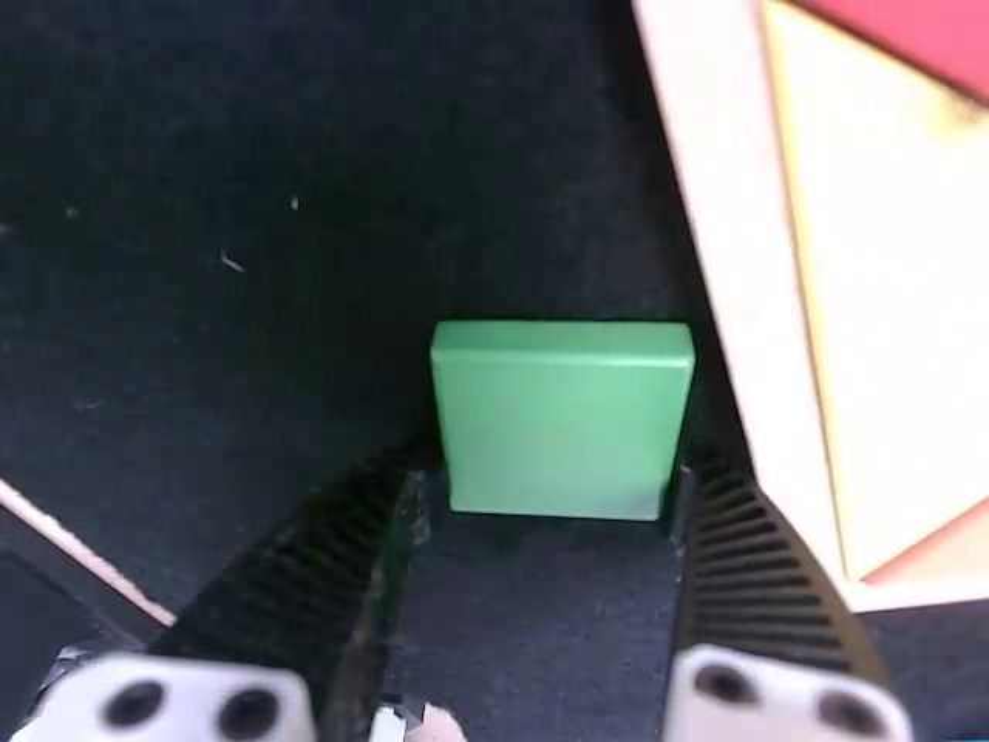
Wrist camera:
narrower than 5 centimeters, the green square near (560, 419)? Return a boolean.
True
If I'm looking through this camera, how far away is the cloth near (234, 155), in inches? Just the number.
3.5
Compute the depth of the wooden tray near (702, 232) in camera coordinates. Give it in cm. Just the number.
8.1
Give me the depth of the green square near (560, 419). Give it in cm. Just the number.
10.5
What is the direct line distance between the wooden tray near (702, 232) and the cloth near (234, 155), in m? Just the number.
0.058
